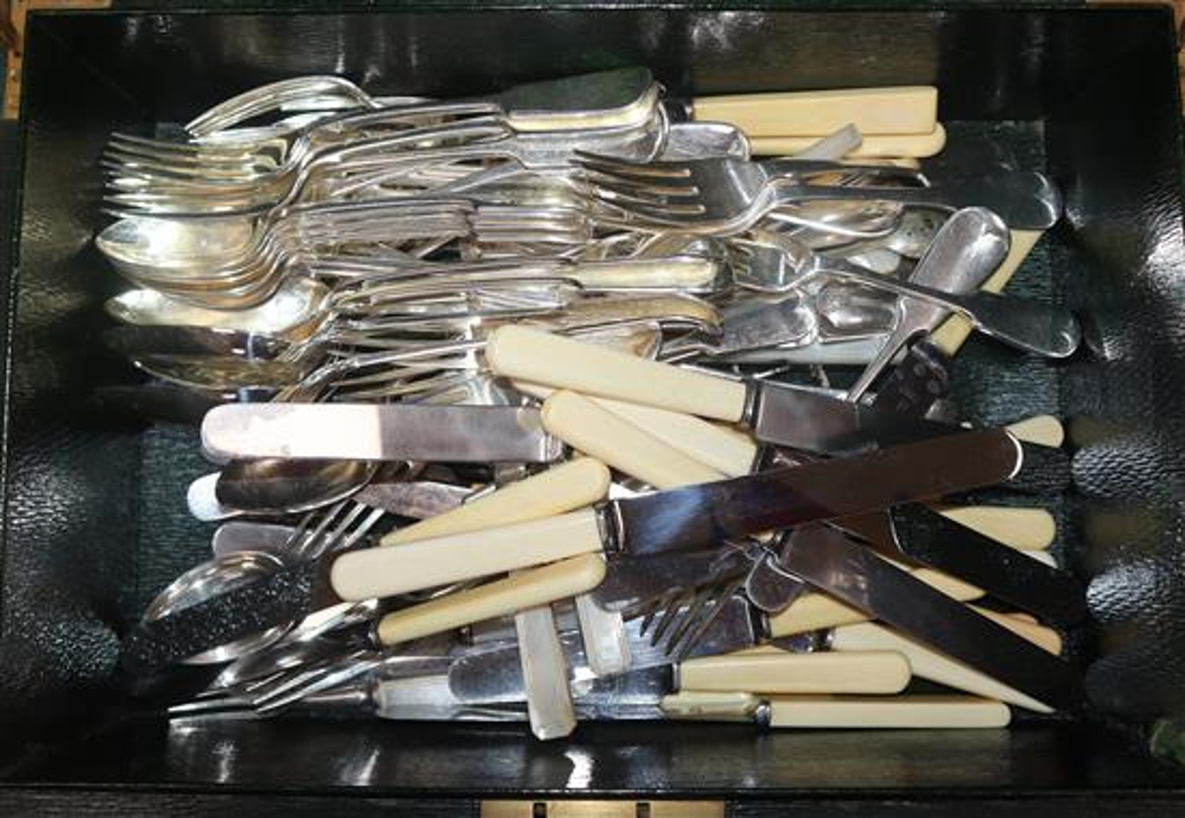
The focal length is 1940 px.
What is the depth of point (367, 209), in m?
0.712
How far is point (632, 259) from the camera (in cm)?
71.8
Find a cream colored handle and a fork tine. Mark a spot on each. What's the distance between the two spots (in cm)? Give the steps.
Cream colored handle: pixel (464, 556), depth ≈ 68.4 cm
Fork tine: pixel (632, 166), depth ≈ 71.7 cm
Offset in the image plane ≈ 15.3 cm
Depth offset = 71.7 - 68.4 = 3.3 cm
Distance = √(offset in the image plane² + depth offset²) = √(15.3² + 3.3²) = 15.7 cm
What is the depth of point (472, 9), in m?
0.706
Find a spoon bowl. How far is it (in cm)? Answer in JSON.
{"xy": [214, 586], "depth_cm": 73.7}
